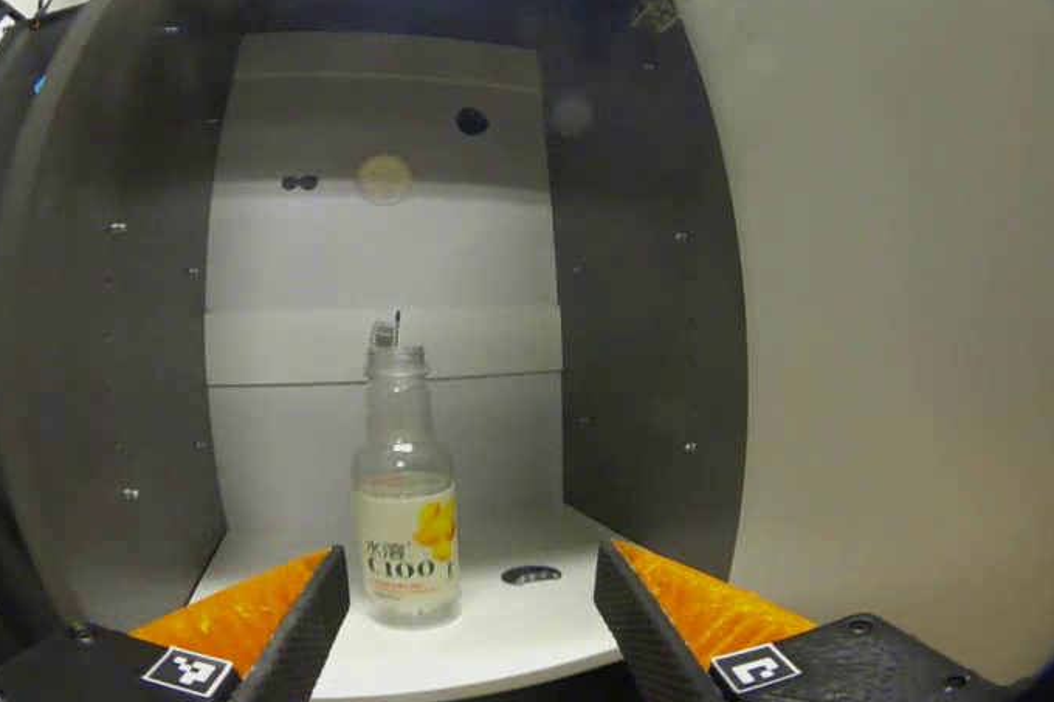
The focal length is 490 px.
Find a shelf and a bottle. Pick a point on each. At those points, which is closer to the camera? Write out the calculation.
Shelf: at (487, 648), depth ≈ 23.9 cm
Bottle: at (405, 501), depth ≈ 26.9 cm
Compare the depths: 23.9 < 26.9
Answer: shelf
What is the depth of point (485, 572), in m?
0.34
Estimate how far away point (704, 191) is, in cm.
27.3
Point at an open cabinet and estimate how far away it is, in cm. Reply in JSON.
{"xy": [115, 284], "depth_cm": 22.0}
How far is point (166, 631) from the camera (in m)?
0.08
